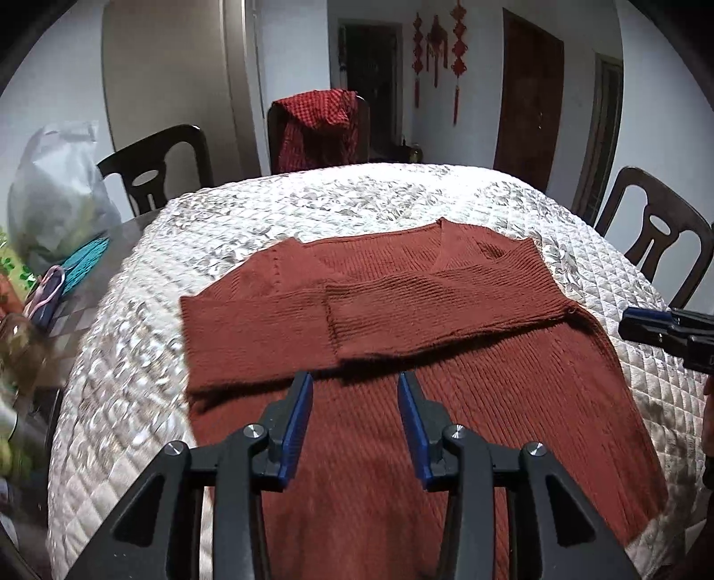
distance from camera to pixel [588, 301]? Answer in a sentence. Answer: I'd estimate 231 millimeters.
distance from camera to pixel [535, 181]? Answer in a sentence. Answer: I'd estimate 2195 millimeters.
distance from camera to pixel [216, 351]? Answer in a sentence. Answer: I'd estimate 180 millimeters.
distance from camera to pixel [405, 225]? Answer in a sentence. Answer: I'd estimate 340 millimeters.
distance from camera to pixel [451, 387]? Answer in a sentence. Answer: I'd estimate 168 millimeters.
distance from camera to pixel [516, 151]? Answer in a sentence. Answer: I'd estimate 1924 millimeters.
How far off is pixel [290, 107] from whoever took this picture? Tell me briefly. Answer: About 799 millimeters.
